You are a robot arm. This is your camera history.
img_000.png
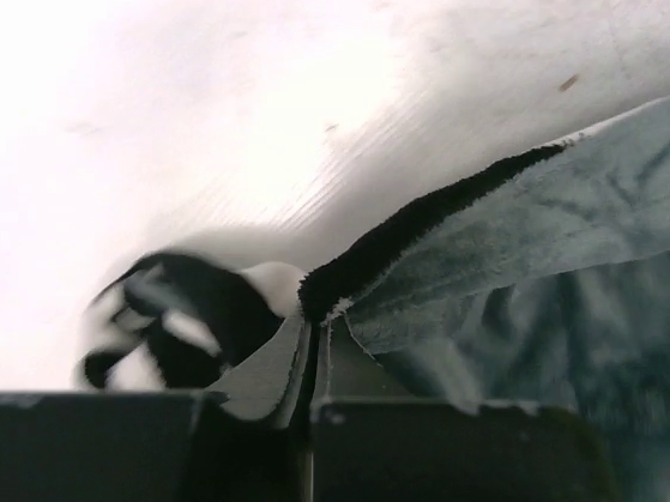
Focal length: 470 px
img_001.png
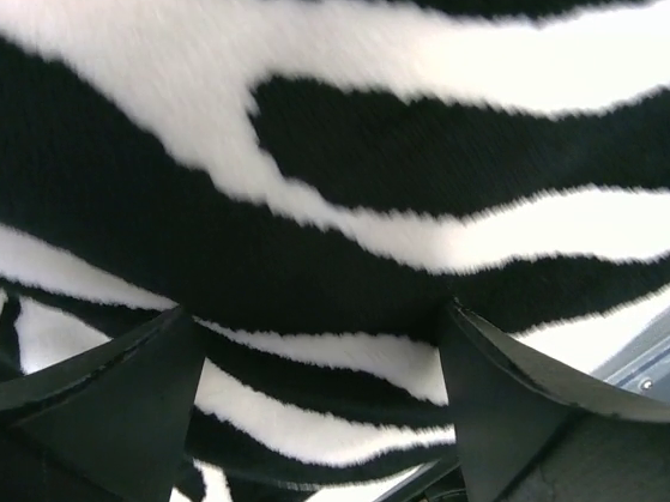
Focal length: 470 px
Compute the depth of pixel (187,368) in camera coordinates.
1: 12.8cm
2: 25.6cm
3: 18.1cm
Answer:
1: 12.8cm
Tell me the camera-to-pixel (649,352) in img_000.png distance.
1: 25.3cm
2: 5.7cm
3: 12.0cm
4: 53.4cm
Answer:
1: 25.3cm
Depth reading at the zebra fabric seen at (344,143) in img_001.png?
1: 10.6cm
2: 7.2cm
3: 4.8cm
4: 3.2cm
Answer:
1: 10.6cm
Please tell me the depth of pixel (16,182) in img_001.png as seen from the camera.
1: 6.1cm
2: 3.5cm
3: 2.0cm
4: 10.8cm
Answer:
4: 10.8cm
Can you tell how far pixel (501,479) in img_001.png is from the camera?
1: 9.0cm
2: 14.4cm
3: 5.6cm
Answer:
1: 9.0cm
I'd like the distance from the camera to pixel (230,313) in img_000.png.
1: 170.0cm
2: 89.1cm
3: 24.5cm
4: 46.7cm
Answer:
3: 24.5cm
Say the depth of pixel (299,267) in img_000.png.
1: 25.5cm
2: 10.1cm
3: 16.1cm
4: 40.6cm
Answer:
1: 25.5cm
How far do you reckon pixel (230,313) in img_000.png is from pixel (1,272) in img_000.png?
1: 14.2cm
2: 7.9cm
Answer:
1: 14.2cm
